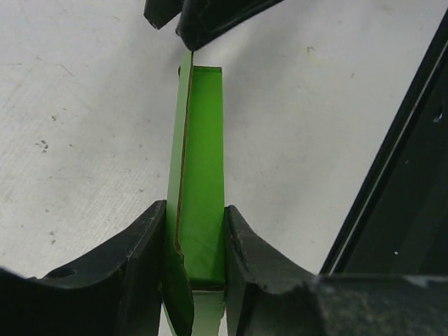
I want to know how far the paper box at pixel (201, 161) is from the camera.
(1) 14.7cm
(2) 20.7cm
(1) 14.7cm

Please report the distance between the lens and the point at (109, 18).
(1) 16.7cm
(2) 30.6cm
(2) 30.6cm

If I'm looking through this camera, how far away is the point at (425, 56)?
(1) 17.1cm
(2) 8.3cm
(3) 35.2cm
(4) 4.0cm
(3) 35.2cm

